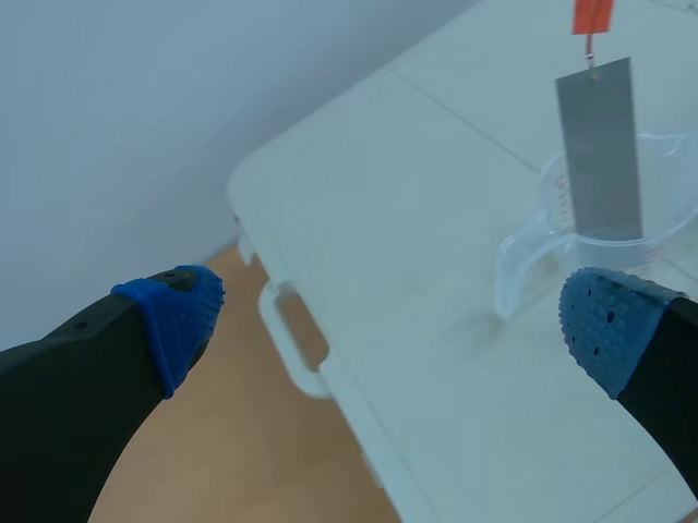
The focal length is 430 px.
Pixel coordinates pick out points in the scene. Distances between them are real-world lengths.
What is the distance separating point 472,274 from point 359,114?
10.85 inches

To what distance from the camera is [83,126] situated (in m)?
0.57

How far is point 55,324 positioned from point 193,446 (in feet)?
1.20

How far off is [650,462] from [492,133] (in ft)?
1.05

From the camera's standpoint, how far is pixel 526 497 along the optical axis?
269mm

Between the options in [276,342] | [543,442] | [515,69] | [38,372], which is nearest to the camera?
[38,372]

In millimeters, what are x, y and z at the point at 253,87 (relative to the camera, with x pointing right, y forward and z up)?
(-149, 645, 276)

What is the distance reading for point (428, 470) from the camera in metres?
0.30

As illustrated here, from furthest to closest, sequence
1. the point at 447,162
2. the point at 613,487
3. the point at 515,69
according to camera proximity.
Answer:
the point at 515,69, the point at 447,162, the point at 613,487

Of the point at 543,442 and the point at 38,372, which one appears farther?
the point at 543,442

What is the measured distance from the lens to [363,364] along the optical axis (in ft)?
1.17

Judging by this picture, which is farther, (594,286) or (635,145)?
(635,145)

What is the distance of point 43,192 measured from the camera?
59.5 centimetres

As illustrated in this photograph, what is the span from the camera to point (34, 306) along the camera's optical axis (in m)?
0.70

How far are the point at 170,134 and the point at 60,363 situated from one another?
0.64m

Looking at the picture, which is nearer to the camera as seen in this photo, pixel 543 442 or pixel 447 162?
pixel 543 442

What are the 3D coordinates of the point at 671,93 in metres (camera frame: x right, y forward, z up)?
(0.297, 0.396, 0.165)

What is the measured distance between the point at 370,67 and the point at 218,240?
40.6cm

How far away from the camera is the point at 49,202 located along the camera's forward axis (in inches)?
23.92

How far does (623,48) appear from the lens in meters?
0.45

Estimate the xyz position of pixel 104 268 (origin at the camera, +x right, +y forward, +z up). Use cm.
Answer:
(-41.9, 71.9, 0.2)

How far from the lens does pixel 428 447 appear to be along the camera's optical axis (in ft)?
1.00

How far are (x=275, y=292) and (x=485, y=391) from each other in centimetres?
22.3
